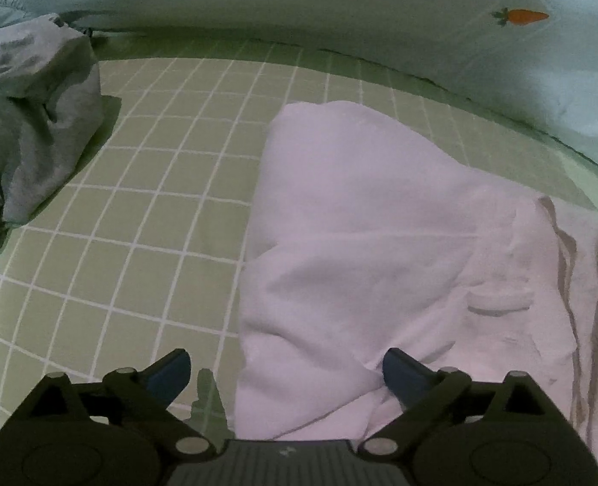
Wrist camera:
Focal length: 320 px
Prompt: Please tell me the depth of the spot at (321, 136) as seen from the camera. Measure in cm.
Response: 17.7 cm.

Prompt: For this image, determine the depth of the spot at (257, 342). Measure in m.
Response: 0.135 m.

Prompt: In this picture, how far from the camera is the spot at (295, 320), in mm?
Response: 135 mm.

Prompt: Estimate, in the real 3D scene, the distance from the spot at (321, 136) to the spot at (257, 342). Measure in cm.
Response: 11.9 cm.

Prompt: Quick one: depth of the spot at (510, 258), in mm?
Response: 166 mm.

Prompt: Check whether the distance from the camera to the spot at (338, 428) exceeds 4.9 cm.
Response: Yes.

